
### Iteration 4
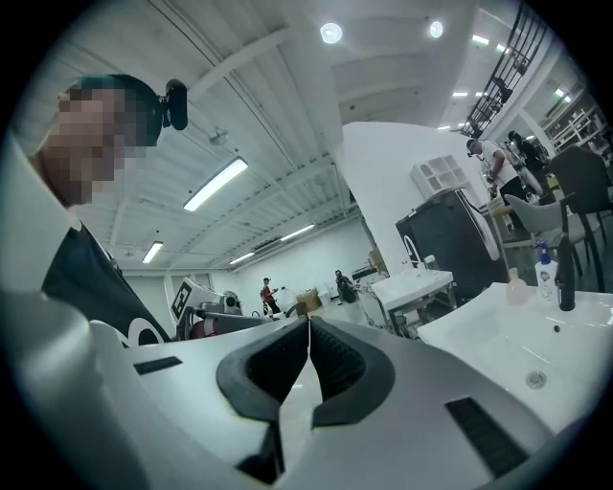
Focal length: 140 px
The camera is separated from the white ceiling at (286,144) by 180 centimetres.

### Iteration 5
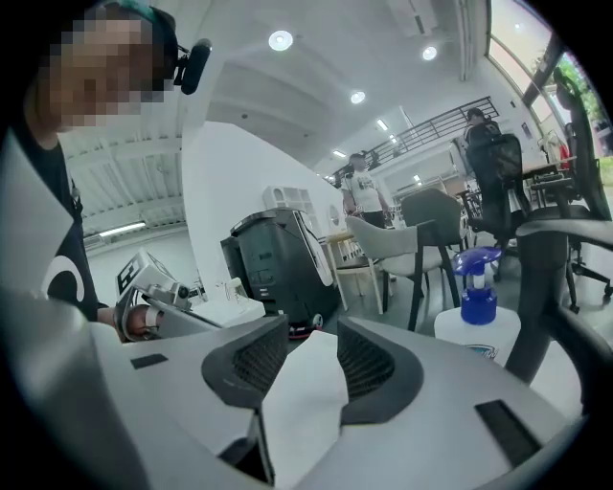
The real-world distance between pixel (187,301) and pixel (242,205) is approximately 234 centimetres.
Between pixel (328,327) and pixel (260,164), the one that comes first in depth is pixel (328,327).

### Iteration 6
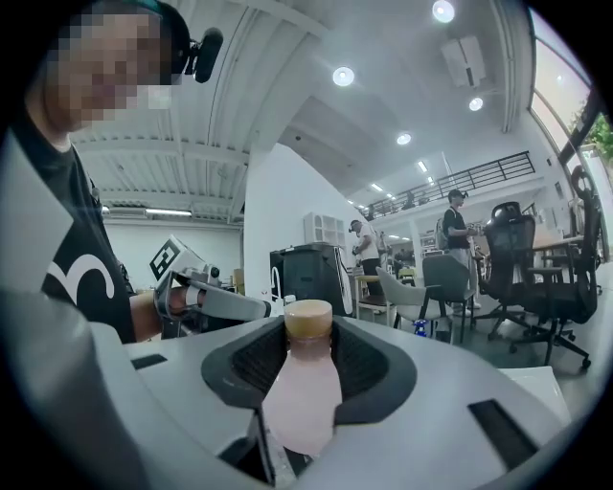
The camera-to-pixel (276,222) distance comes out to 253 centimetres.
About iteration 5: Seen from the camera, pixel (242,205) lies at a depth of 221 centimetres.
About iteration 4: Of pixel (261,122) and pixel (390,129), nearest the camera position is pixel (261,122).
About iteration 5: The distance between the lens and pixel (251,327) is 8 centimetres.
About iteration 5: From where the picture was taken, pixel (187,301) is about 17 centimetres away.
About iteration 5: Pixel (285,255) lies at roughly 108 centimetres from the camera.
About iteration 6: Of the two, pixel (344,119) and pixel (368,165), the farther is pixel (368,165).
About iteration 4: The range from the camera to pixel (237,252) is 432 centimetres.
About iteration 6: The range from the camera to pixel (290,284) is 147 centimetres.
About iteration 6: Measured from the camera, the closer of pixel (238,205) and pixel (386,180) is pixel (238,205).
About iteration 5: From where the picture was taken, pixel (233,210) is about 206 centimetres away.
